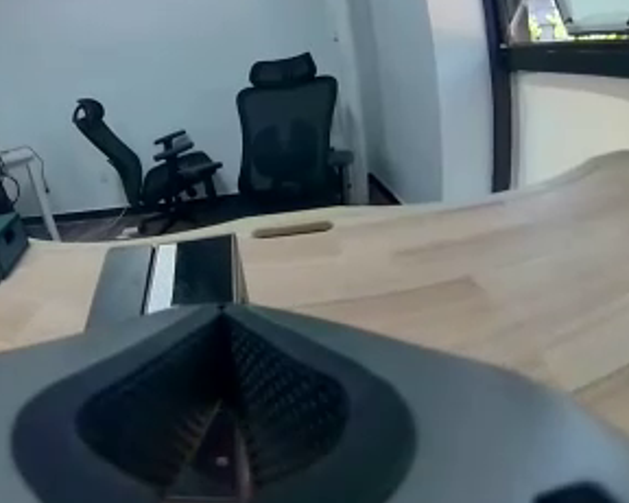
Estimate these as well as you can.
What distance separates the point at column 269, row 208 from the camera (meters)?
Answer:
1.38 meters
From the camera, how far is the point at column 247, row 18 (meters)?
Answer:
1.69 meters
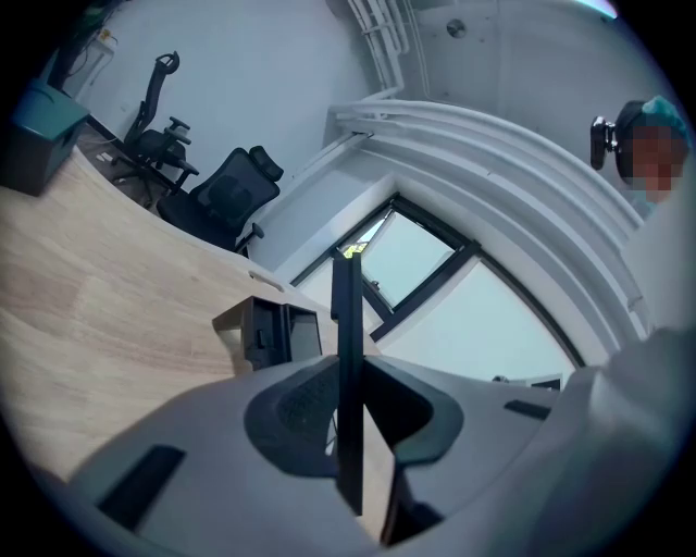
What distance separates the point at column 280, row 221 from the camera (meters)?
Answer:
1.63 meters
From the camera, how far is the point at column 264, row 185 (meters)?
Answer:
1.12 meters
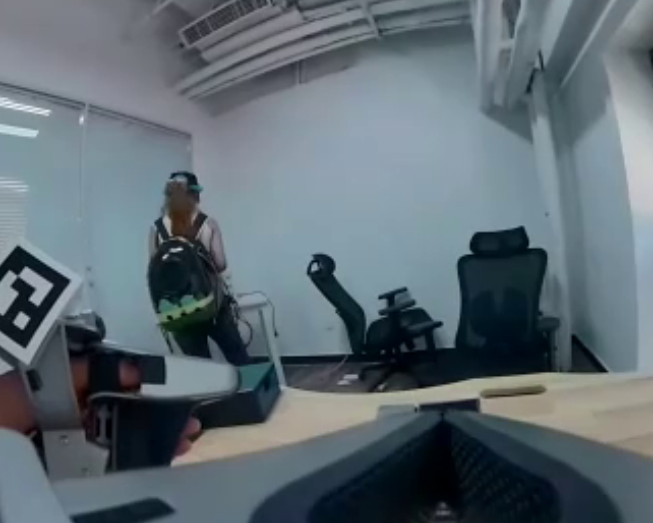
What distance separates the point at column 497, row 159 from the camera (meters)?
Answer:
1.90 meters
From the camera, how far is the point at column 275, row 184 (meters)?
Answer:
2.73 meters
